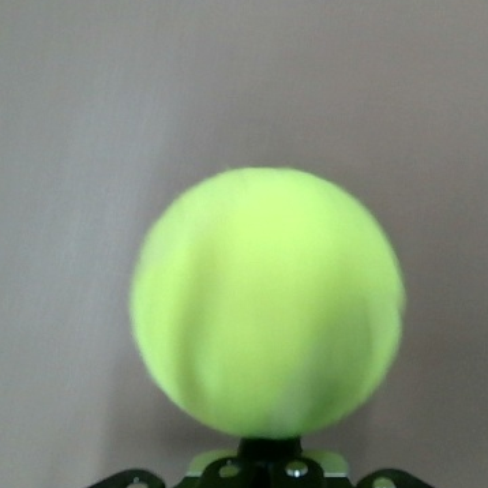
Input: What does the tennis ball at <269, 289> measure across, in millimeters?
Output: Looks like 77mm.
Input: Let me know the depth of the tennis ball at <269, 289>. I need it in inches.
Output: Roughly 5.4in.
